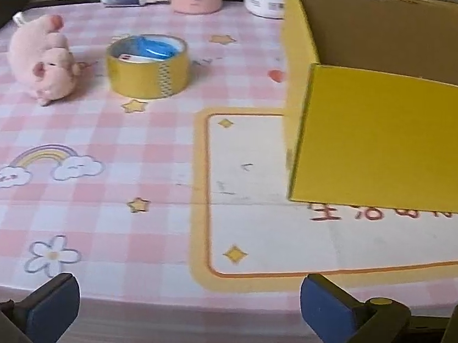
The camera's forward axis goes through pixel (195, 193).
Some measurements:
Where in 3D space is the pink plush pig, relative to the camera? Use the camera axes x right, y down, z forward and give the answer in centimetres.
(-14.5, -12.4, 39.6)

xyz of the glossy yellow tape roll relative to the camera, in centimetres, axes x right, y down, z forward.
(-3.8, -11.4, 39.7)

